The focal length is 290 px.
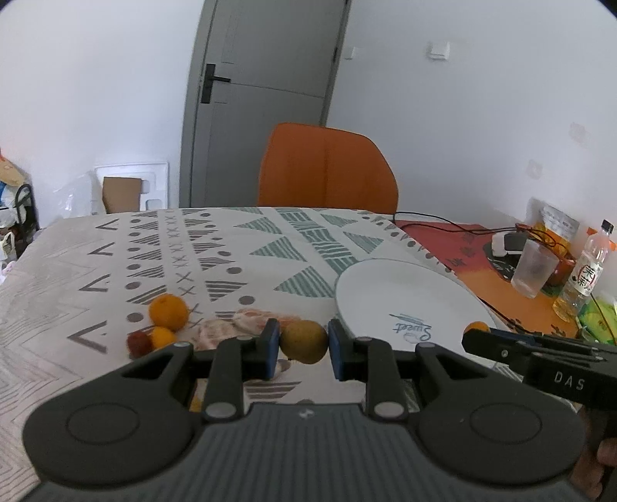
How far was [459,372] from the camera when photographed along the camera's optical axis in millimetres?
78

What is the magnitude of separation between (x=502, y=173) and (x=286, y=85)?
131.8 cm

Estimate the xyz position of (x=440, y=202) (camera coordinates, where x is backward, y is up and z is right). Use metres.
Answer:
(-1.045, 0.222, 0.535)

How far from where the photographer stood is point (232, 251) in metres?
0.40

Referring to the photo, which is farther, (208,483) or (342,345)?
(342,345)

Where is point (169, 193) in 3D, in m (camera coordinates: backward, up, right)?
(-1.562, 0.388, -0.820)

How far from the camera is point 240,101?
146.3 centimetres

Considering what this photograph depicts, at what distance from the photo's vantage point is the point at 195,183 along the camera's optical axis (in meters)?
1.60

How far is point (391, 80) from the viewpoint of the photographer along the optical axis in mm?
1173

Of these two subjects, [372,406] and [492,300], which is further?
[492,300]

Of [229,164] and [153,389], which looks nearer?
[153,389]

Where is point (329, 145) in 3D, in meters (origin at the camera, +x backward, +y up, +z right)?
(-0.864, 0.358, 0.074)

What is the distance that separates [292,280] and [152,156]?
1.49 meters

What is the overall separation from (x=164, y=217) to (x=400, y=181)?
3.531ft

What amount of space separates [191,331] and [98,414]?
22.6 centimetres

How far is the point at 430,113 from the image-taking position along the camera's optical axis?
1014 mm

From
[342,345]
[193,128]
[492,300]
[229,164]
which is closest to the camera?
[342,345]

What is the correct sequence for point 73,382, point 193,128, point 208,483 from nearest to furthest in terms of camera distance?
1. point 208,483
2. point 73,382
3. point 193,128

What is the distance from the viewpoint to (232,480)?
0.04 m

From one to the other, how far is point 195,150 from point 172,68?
1.711 ft

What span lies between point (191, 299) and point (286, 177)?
1.783 feet

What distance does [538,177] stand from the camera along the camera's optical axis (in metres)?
0.65

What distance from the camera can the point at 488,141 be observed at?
31.38 inches
